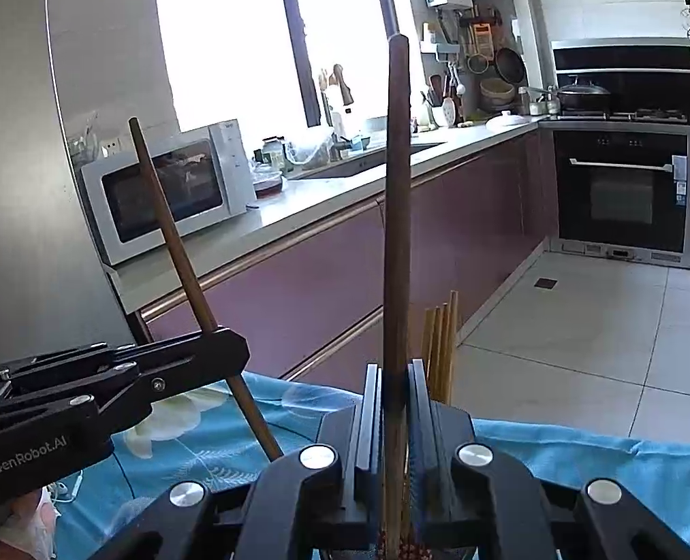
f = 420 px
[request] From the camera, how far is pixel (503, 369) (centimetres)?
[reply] Its depth is about 150.2 centimetres.
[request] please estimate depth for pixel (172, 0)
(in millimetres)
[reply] 1219 millimetres, roughly.
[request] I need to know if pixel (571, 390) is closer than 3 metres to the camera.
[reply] yep
